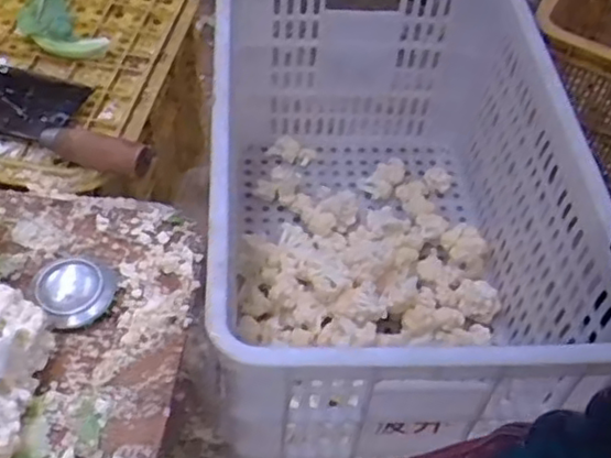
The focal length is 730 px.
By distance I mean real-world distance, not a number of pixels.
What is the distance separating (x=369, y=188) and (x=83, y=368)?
610 mm

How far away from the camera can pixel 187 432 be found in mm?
815

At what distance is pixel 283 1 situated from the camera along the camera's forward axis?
0.94 meters

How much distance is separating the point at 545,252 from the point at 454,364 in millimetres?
291

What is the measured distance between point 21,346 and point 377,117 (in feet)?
2.39

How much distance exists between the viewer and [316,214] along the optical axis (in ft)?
3.23

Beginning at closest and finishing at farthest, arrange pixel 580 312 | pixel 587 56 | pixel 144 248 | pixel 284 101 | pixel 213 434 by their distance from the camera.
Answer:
1. pixel 144 248
2. pixel 580 312
3. pixel 213 434
4. pixel 587 56
5. pixel 284 101

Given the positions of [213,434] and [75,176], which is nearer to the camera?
[75,176]

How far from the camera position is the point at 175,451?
2.627 ft

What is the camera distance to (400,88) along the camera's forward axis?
1084 mm

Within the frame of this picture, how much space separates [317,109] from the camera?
108.8 centimetres

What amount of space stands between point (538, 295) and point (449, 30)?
40.6 centimetres

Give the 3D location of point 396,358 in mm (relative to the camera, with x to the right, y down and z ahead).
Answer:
(68, 95, 547)

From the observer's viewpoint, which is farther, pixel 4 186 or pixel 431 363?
pixel 4 186

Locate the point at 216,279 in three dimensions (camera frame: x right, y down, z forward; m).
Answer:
(-0.071, 0.040, 0.582)

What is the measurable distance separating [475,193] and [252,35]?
1.244 feet

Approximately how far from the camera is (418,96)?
1.10m

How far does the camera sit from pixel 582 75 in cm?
92.7

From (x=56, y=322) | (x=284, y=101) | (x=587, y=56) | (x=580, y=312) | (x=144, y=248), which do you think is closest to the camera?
(x=56, y=322)

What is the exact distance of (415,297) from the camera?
0.89 meters

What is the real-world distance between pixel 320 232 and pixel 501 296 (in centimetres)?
24.2

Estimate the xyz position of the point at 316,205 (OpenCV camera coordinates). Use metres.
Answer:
(0.015, -0.033, 1.006)

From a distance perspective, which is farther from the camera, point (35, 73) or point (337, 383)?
point (35, 73)
